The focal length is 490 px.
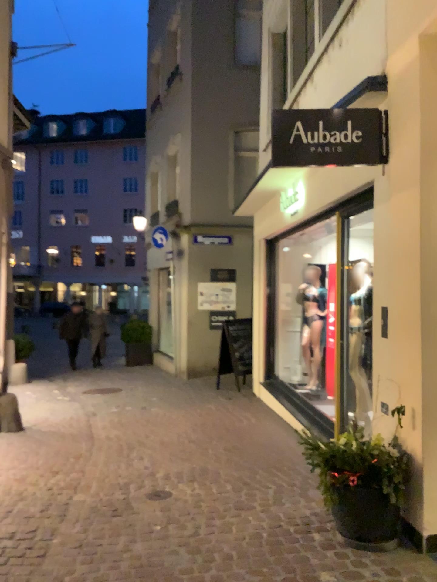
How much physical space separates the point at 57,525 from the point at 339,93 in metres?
3.83

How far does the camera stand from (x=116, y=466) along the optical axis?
4.26 metres

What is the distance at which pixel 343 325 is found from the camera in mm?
4504

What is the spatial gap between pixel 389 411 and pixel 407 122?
5.56ft

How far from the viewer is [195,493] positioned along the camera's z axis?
360 cm

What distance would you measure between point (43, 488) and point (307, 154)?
3.15 metres

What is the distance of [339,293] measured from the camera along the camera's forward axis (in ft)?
15.1

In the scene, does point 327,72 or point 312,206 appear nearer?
point 327,72

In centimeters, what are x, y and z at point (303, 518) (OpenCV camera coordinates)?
(55, 150, 312)

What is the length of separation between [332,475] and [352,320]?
1.85 meters

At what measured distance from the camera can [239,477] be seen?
3914mm

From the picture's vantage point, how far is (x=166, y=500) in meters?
3.49

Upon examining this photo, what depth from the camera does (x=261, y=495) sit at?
3520mm

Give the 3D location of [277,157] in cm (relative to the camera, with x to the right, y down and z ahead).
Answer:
(40, -85, 324)

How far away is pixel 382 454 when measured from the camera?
108 inches

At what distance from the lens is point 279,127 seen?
3256 millimetres

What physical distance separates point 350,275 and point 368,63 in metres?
1.86

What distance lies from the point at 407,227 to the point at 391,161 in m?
0.46

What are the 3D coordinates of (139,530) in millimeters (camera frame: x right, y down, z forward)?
(-490, 1527, 3021)
